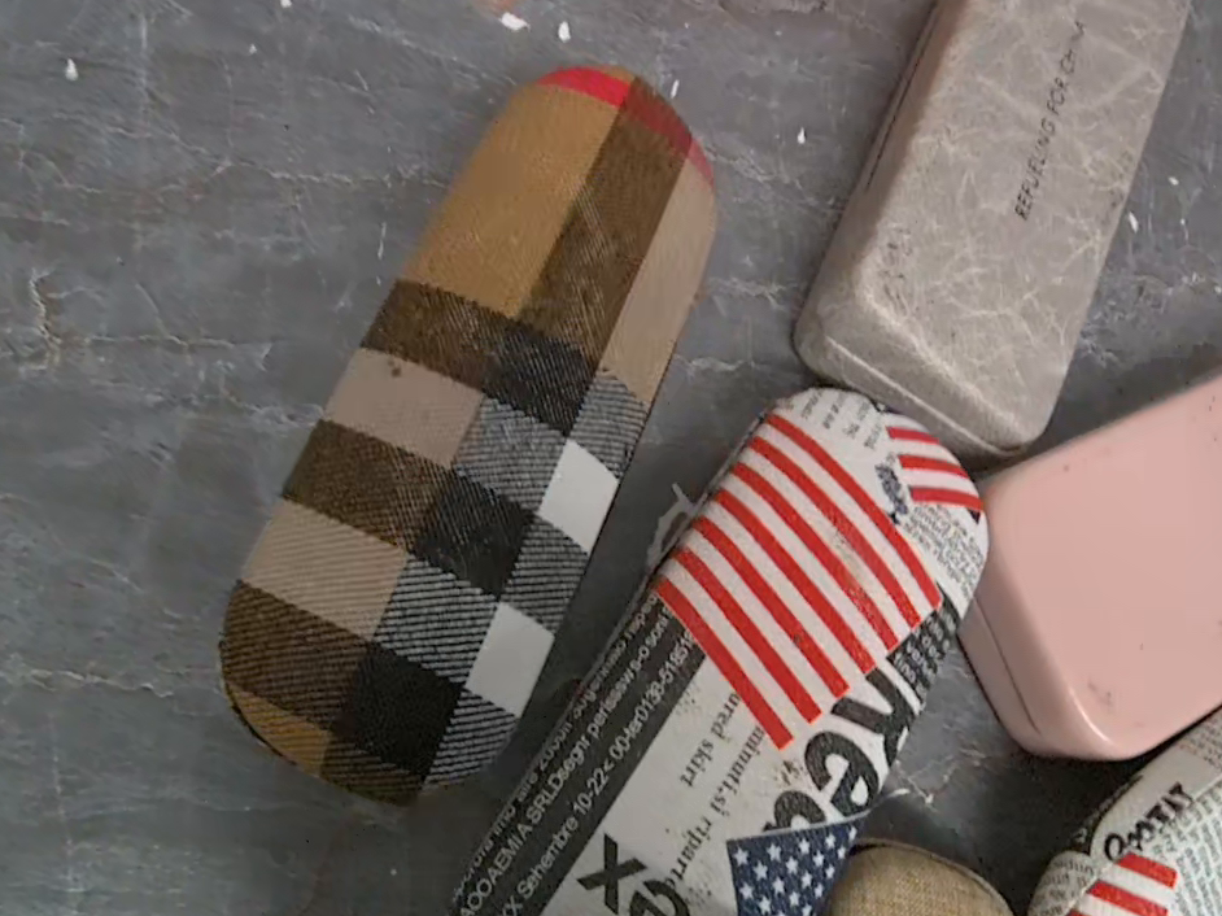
how wide the brown plaid case @ (411, 574) is in millimetres? A rough figure will do. Don't use digits.
Answer: Fifty-eight millimetres.
In the real world, how long is the brown plaid case @ (411, 574) in millimetres? A rough figure will do. Don't use digits.
Answer: One hundred fifty-eight millimetres.
What distance separates the brown plaid case @ (411, 574) from the camera in millimetres? A rough figure will do. Don't use digits.
Answer: One hundred sixty millimetres.
what is distance of the flag-print case @ (671, 833) to the camera
Give it in millimetres. A rough figure will do. Don't use digits.
Answer: One hundred sixty-four millimetres.
